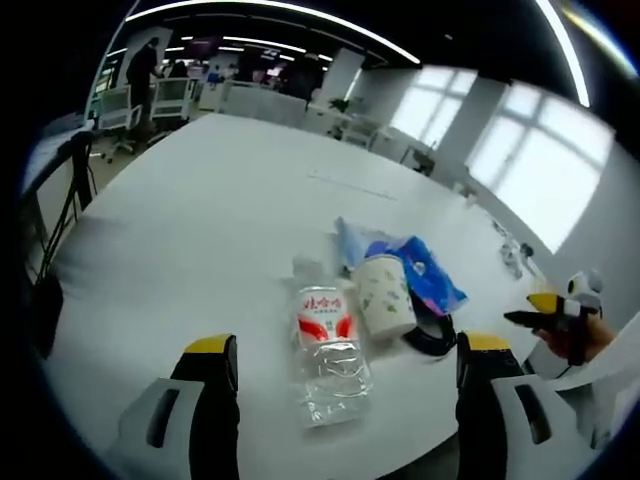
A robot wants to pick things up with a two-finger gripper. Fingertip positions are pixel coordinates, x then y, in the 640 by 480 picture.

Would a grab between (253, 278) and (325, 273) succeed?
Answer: No

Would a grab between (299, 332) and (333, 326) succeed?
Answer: No

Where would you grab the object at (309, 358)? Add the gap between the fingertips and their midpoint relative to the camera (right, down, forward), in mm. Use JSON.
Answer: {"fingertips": [[269, 337], [356, 321]], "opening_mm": 89, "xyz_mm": [-22, 76, 183]}

